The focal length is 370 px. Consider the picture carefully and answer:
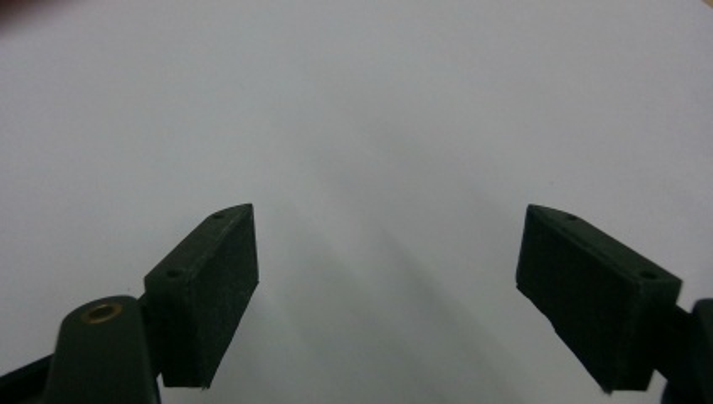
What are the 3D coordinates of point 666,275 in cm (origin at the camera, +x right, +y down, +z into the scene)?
(5.7, 1.3, 6.6)

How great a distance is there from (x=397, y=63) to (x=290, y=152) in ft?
0.246

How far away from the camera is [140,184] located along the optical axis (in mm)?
124

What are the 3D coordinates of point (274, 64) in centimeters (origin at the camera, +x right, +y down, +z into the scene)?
(-3.5, -5.9, 15.7)

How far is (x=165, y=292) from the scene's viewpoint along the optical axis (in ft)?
0.209

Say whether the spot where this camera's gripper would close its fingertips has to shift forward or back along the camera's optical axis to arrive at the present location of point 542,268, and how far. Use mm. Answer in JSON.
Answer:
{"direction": "back", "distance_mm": 24}

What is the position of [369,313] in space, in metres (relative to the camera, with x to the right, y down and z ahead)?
(0.005, 0.037, 0.122)

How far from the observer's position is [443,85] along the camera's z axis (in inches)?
6.95

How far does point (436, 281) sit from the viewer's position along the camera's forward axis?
0.433 feet

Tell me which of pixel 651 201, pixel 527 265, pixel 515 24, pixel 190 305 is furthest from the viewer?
pixel 515 24

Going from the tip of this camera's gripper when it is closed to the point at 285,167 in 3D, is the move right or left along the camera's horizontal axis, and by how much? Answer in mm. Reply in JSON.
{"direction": "left", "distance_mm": 35}

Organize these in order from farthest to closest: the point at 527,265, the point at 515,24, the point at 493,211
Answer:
1. the point at 515,24
2. the point at 493,211
3. the point at 527,265

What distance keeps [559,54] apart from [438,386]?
194 mm

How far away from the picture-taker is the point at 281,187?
5.28 inches

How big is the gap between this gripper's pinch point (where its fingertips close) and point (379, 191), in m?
0.033

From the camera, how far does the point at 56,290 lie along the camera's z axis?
0.346 ft

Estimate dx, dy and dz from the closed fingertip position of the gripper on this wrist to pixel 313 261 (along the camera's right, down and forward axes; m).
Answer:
(-0.023, 0.012, 0.013)

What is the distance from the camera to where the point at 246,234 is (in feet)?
0.297

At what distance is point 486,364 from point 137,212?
12.7cm

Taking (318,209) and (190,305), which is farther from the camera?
(318,209)

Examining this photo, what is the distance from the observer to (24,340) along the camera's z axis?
0.099 meters

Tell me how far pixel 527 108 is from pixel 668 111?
97 millimetres

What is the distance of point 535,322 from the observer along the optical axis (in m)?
0.133

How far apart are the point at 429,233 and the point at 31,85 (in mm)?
155

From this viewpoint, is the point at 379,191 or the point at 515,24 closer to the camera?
the point at 379,191

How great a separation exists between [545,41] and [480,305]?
0.549 feet

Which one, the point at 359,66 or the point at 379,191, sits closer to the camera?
the point at 379,191
